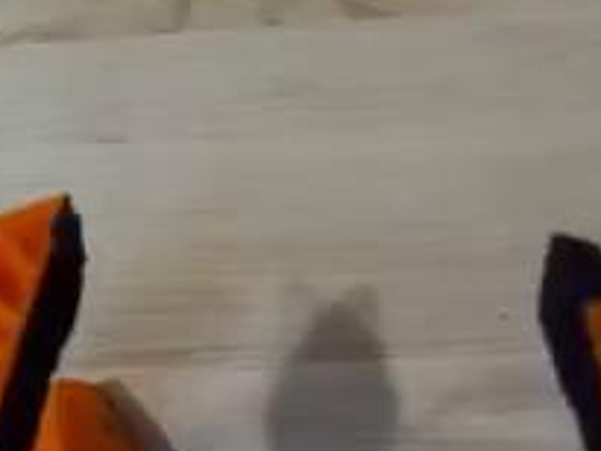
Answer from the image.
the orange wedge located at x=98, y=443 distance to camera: 0.376 m
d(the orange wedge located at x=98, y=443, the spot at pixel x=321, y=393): 0.085 m
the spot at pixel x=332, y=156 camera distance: 0.423 m
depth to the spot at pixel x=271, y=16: 0.438 m
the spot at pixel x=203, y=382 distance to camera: 0.413 m
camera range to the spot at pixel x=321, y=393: 0.406 m
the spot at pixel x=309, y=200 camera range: 0.421 m
